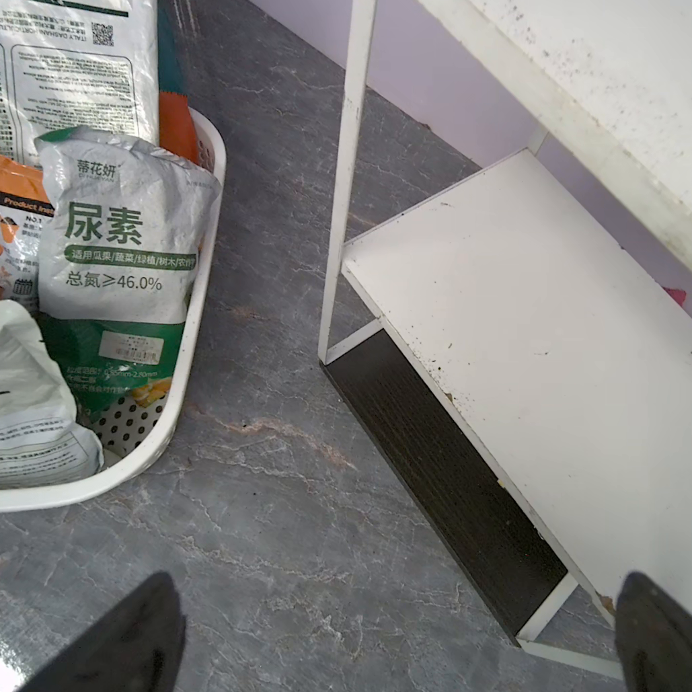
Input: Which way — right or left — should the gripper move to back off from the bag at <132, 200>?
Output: Right
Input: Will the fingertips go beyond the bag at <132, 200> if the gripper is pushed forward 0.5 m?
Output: Yes
